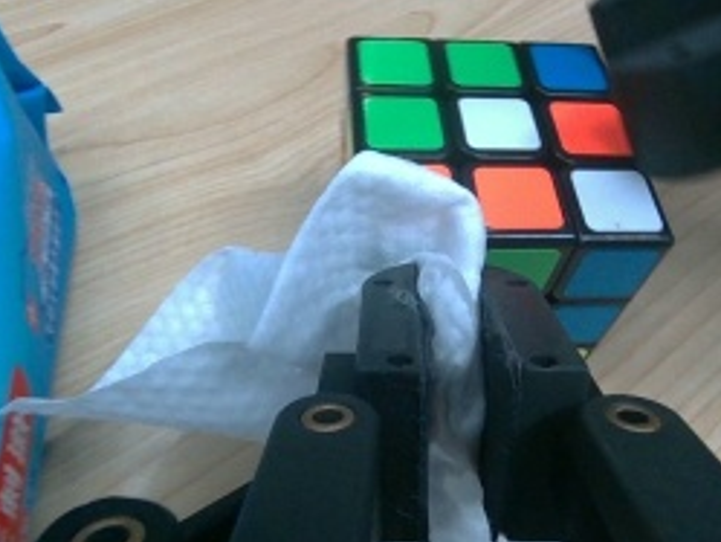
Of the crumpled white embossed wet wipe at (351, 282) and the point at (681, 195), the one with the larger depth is the point at (681, 195).
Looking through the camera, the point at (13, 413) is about 0.108 m away.
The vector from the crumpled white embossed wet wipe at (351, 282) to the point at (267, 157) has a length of 0.112 m.
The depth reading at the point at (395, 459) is 0.071 m.
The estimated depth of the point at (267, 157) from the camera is 0.191 m.
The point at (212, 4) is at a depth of 0.235 m.
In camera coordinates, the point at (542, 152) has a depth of 0.115 m.
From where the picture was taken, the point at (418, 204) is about 0.088 m away.
